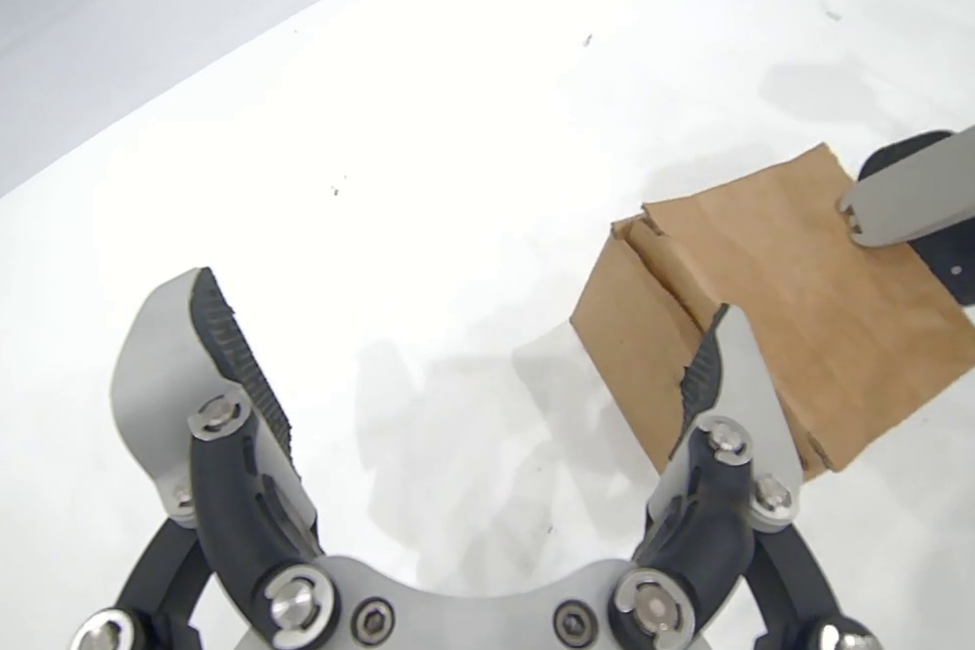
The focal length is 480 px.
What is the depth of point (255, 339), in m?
0.22
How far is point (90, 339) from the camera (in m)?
0.23
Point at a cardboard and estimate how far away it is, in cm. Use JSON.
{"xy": [862, 336], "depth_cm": 12.9}
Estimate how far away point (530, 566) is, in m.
0.18
